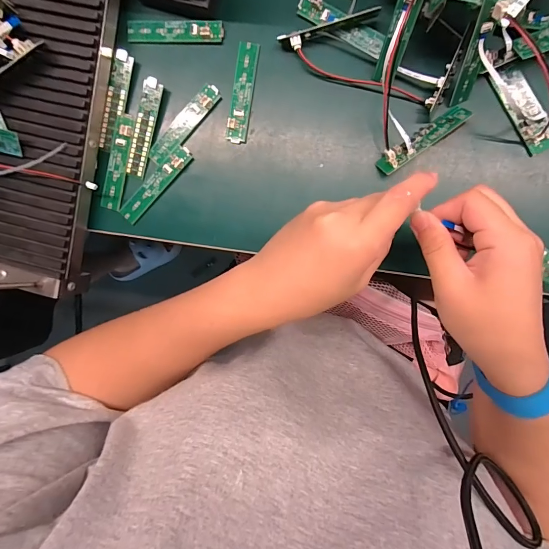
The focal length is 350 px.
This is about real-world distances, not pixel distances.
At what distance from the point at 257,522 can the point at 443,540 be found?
4.07 inches

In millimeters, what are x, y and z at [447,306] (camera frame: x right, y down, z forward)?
(102, 18, 195)

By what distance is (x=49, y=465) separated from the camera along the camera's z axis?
21.3cm

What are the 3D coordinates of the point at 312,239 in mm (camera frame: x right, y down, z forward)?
(22, -20, 196)

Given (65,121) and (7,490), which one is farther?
(65,121)

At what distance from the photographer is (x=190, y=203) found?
1.058 ft

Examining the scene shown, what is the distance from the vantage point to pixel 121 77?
30.8cm

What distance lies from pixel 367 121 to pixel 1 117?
305 millimetres

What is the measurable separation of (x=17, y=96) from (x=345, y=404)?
0.362 metres

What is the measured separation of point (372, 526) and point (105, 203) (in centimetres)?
32.0

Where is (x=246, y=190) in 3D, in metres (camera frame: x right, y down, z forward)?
(-0.024, -0.078, 0.316)

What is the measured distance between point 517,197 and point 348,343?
0.644 feet

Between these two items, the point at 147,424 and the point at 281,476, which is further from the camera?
the point at 147,424

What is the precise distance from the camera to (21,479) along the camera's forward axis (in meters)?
0.197

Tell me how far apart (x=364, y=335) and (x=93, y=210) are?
0.947 ft

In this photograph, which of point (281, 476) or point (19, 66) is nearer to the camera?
point (281, 476)

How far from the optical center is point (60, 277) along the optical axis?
0.316 meters

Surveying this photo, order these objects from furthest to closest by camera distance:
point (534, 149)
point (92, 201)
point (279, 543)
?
point (92, 201)
point (534, 149)
point (279, 543)

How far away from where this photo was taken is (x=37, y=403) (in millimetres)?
236

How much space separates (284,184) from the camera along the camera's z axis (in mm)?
309

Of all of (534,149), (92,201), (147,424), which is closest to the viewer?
(147,424)

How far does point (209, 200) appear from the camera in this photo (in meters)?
0.321

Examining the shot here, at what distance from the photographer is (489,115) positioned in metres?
0.291
